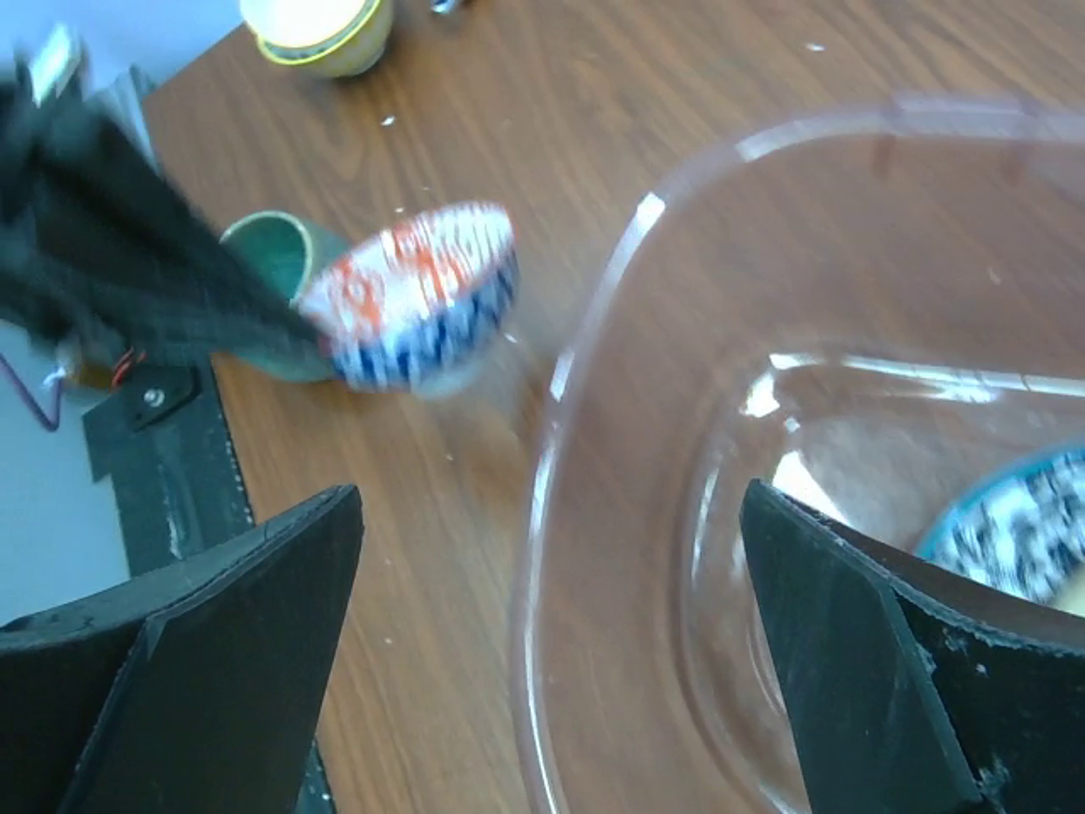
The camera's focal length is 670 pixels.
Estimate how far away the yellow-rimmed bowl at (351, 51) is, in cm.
51.8
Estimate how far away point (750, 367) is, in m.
0.387
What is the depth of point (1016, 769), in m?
0.063
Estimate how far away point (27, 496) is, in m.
0.559
